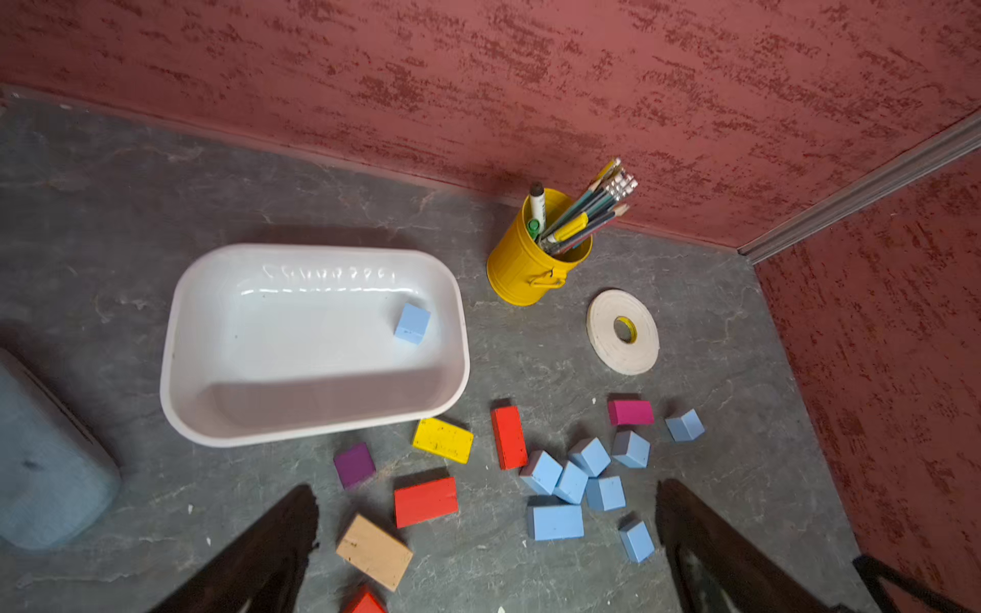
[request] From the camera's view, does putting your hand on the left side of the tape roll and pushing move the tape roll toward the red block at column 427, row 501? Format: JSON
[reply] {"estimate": "no"}
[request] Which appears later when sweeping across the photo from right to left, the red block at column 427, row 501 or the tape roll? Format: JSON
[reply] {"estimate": "the red block"}
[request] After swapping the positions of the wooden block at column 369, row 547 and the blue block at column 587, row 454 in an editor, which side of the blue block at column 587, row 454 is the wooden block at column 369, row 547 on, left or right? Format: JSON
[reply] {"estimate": "right"}
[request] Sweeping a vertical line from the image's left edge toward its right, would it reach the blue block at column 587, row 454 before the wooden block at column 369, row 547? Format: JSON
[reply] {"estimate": "no"}
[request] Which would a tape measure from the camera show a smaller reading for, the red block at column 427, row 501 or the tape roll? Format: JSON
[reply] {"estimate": "the red block"}
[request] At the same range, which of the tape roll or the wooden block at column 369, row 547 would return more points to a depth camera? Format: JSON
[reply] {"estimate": "the tape roll"}
